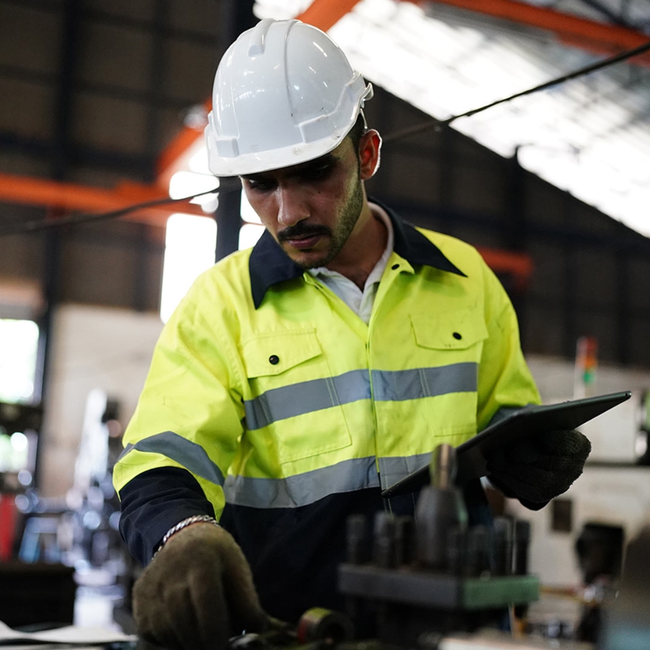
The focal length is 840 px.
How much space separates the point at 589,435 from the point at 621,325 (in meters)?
7.37

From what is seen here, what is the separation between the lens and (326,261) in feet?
5.42

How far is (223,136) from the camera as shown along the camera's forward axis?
1.69m

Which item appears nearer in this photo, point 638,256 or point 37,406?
point 37,406

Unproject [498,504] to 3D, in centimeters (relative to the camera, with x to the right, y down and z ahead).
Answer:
(89, 92, 432)

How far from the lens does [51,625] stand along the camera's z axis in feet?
6.05

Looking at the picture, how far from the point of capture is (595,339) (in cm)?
1230

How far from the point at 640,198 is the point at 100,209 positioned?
6.30 metres

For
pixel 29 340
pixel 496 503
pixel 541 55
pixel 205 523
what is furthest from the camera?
pixel 29 340

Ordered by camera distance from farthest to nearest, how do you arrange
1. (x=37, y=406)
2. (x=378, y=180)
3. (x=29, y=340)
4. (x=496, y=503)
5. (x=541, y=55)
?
(x=378, y=180), (x=29, y=340), (x=541, y=55), (x=37, y=406), (x=496, y=503)

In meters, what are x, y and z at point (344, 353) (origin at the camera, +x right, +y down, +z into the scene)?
(0.04, 0.06, 1.64)

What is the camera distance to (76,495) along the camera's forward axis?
891cm

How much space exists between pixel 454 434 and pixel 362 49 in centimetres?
847

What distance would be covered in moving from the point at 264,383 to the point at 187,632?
2.02ft

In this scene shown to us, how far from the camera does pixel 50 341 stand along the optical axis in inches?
378

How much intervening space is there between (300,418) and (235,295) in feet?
0.93

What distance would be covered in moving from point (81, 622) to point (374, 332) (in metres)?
4.97

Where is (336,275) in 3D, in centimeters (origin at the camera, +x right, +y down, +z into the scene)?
(2, -10, 176)

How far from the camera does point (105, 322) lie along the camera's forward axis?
9859 millimetres

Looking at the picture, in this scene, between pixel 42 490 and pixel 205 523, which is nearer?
pixel 205 523

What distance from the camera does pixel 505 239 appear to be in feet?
39.6

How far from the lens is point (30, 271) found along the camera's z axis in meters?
9.71

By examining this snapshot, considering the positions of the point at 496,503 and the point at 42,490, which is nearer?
the point at 496,503
